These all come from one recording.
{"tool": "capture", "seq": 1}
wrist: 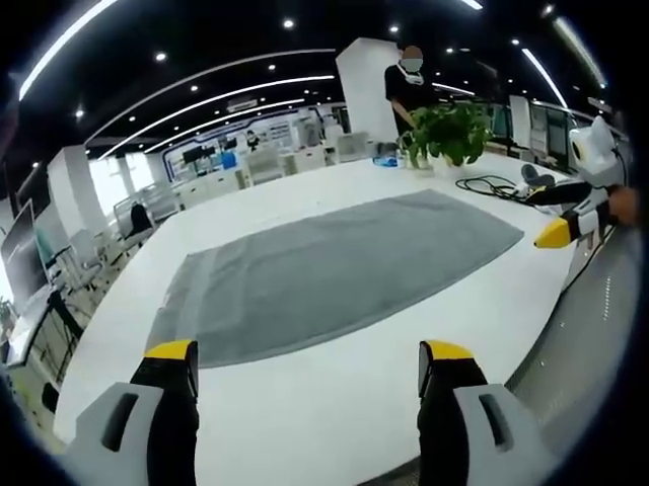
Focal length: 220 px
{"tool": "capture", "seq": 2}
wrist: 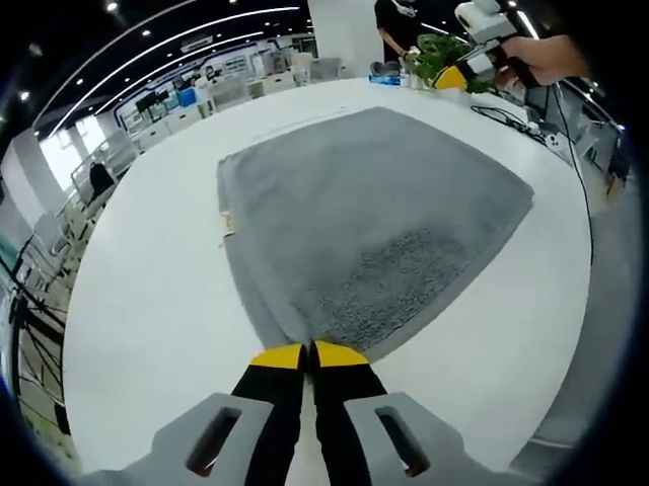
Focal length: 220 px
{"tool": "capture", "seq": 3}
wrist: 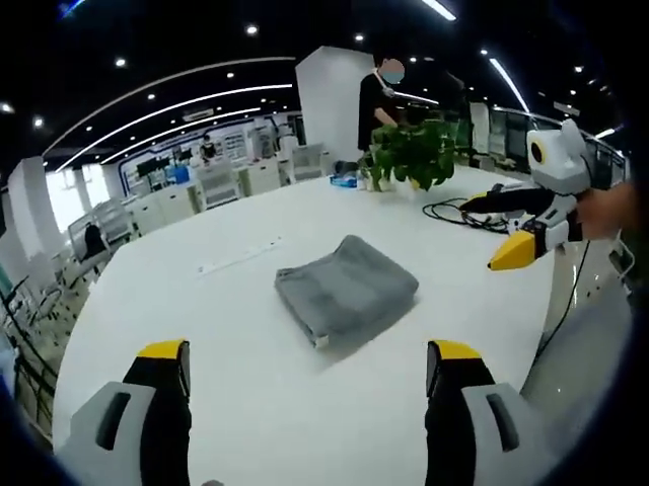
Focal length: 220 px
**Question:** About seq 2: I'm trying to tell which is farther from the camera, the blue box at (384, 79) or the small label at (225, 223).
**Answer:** blue box

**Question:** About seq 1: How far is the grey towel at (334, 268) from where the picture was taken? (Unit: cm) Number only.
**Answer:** 33.3

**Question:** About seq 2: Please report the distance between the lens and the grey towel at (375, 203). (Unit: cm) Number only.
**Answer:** 19.8

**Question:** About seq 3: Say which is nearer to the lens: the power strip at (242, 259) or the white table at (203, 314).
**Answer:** white table

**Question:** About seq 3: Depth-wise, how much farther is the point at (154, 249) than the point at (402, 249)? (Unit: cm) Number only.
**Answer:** 19.2

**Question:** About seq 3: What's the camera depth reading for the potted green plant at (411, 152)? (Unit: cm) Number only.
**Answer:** 61.9

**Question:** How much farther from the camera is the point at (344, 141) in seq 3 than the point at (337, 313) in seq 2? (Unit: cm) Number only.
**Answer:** 273.4

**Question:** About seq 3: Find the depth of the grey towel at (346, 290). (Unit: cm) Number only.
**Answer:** 32.0

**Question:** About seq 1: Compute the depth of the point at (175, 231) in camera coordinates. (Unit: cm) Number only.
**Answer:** 72.3

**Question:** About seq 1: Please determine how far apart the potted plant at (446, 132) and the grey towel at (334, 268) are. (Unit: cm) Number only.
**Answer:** 65.8

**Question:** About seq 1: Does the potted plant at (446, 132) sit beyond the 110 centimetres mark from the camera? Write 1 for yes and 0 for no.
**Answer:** 0

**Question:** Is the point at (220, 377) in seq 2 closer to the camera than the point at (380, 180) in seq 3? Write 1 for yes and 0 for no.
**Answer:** 1

